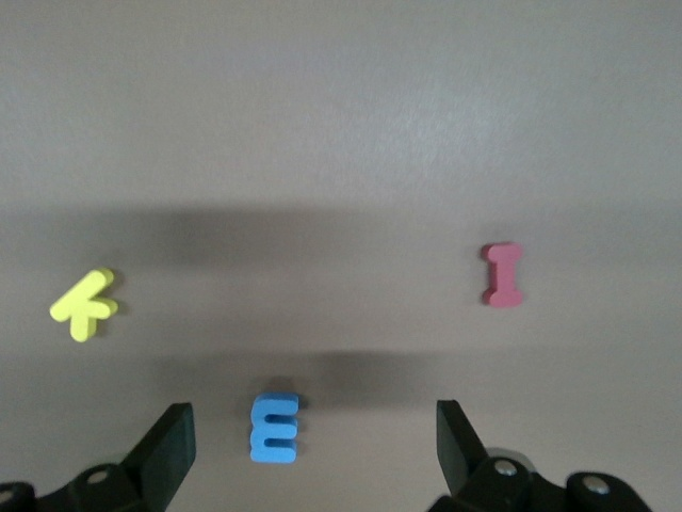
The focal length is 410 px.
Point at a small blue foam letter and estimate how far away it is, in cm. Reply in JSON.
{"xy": [275, 426], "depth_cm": 21.1}
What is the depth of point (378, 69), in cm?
18.9
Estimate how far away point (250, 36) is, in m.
0.18
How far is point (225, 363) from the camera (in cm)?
21.1
